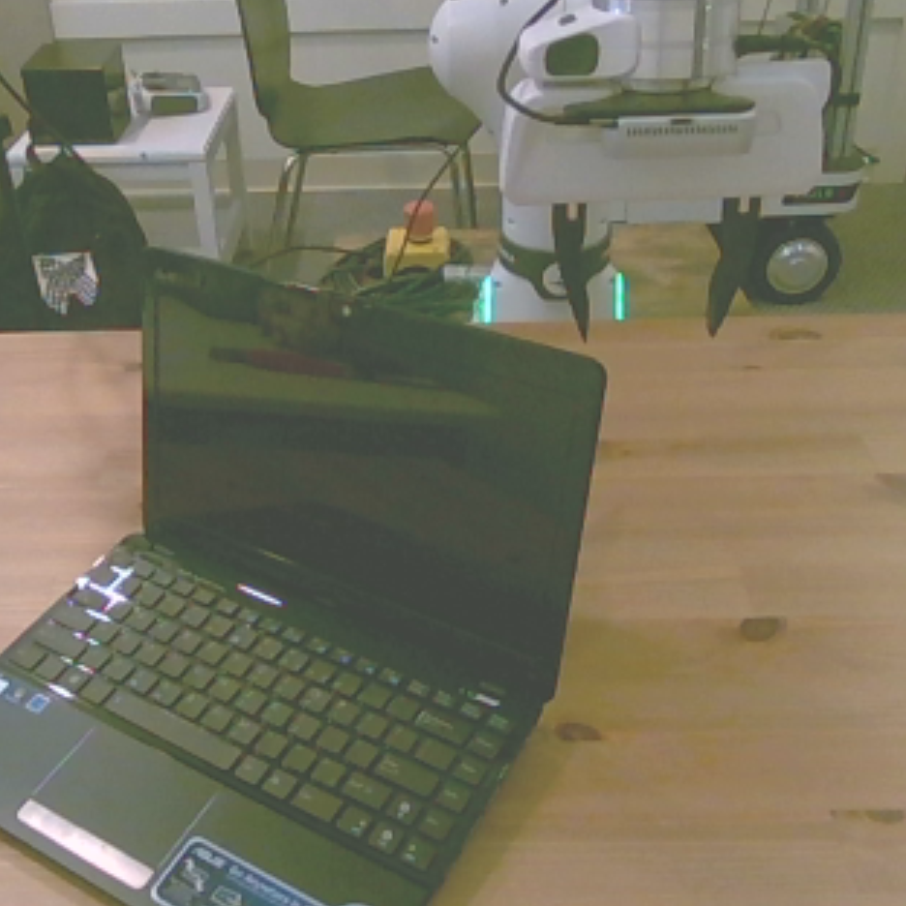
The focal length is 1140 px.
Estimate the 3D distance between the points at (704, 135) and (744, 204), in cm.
5.5
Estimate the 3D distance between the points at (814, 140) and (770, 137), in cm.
2.6
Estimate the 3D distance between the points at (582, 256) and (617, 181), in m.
0.06
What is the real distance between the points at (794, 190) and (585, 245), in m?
0.13
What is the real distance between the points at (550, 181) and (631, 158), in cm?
5.1
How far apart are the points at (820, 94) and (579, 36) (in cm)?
14.9
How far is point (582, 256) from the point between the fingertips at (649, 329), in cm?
7.5
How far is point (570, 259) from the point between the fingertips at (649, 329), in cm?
7.9
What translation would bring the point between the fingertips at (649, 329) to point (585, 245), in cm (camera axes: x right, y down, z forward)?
-4.9, -5.1, -3.7
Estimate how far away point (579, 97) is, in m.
0.67
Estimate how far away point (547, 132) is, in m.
0.69
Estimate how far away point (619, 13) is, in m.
0.65
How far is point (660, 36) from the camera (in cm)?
63.9
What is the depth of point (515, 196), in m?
0.71
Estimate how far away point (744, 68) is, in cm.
68.2
